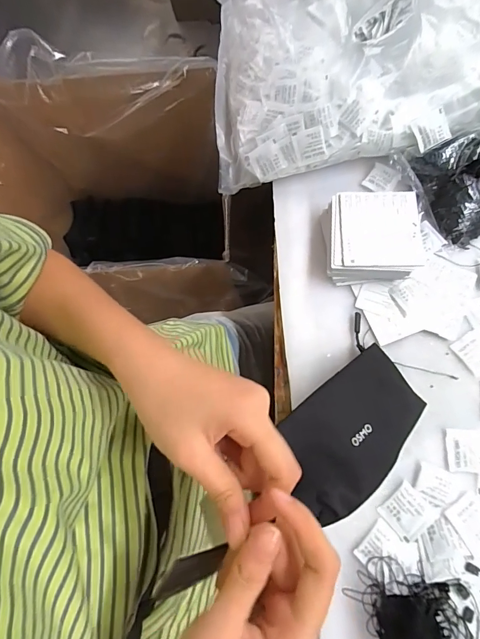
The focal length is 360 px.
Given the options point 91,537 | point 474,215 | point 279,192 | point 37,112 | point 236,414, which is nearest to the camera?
point 236,414

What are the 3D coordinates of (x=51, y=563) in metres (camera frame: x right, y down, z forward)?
(-0.104, 0.137, 0.232)

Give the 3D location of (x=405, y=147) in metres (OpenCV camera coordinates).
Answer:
(0.217, -0.225, 0.431)

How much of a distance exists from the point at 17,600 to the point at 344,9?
0.707m

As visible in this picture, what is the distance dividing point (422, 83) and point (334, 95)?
114 mm

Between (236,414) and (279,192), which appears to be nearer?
(236,414)

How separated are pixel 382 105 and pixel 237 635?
510mm

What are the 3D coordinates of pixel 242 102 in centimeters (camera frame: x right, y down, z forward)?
(0.7, -30.3, 47.9)

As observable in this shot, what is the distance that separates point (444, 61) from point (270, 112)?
0.769 ft

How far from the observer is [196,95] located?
809mm

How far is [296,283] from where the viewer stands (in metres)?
0.434

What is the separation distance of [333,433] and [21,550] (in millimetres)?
225

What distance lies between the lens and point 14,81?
0.818 metres

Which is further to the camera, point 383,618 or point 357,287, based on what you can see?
point 357,287

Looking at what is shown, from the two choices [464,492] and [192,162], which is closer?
[464,492]

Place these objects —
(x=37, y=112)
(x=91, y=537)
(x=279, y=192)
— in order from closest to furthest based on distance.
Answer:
(x=91, y=537) → (x=279, y=192) → (x=37, y=112)

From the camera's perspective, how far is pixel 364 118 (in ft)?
1.351

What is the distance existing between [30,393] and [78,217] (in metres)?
1.157

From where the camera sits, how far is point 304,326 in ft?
1.370

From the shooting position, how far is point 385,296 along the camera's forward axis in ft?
1.356

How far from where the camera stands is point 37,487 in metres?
0.221

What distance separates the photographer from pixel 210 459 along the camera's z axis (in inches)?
8.65

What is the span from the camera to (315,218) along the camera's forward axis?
458 millimetres
